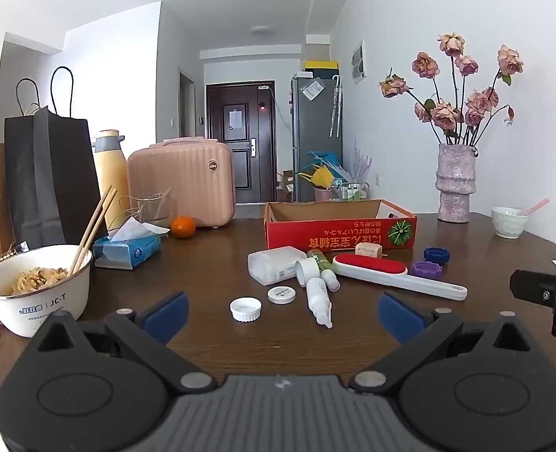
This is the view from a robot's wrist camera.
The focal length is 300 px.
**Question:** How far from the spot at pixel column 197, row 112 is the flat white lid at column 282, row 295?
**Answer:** 180.6 in

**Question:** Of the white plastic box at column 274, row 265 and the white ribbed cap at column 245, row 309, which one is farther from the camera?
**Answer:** The white plastic box

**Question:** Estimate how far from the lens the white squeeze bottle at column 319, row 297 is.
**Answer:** 15.3 in

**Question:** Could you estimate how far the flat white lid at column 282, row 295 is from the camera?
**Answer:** 16.9 in

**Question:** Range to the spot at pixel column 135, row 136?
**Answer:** 109.5 in

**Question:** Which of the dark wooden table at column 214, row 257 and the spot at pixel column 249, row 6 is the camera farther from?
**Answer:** The spot at pixel column 249, row 6

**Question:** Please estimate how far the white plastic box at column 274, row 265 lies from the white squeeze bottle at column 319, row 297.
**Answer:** 4.4 in

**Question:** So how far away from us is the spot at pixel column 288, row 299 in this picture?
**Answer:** 16.7 in

